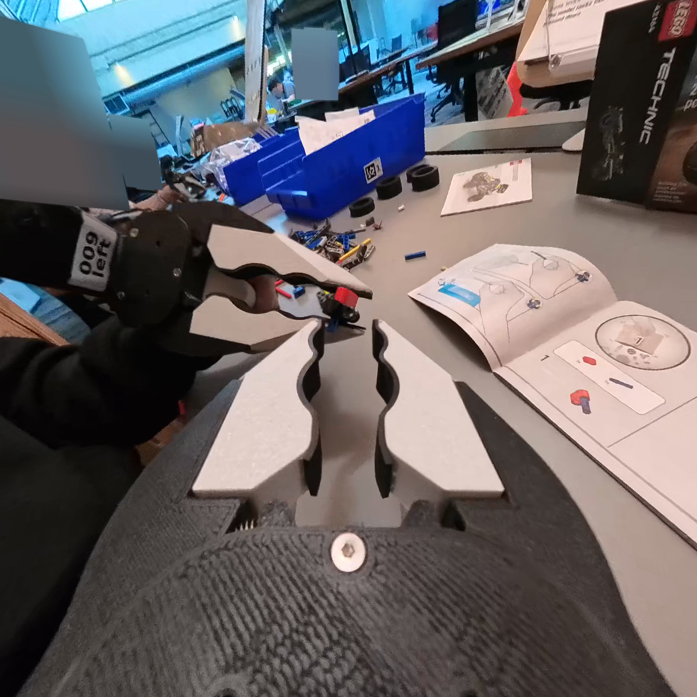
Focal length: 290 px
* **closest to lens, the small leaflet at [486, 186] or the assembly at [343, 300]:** The assembly
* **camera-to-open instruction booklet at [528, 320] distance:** 8 inches
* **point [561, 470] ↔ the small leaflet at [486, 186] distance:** 15 inches
